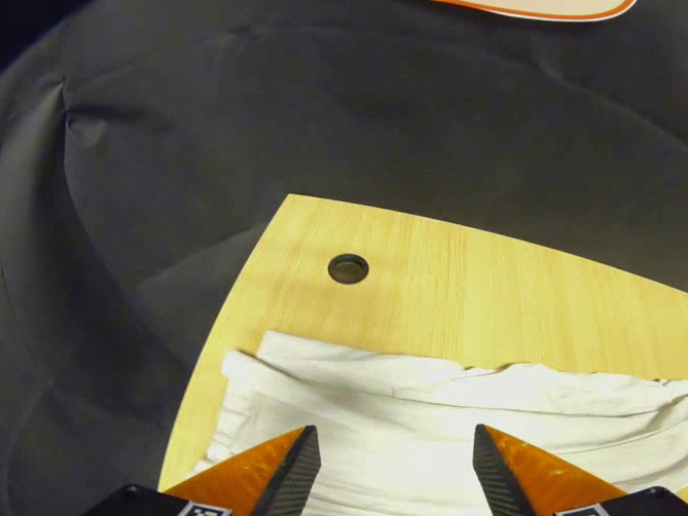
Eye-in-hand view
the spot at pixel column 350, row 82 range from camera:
334 mm
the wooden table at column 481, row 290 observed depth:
433 mm
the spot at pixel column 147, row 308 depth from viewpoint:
542 mm
